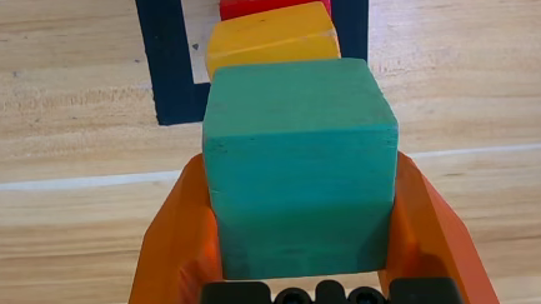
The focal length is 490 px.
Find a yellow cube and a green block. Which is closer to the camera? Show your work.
Yellow cube: pixel (296, 33), depth ≈ 14.7 cm
Green block: pixel (299, 135), depth ≈ 9.8 cm
Comparison: 9.8 < 14.7
Closer: green block
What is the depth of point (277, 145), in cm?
9.9
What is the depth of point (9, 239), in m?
0.278
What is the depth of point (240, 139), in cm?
9.9
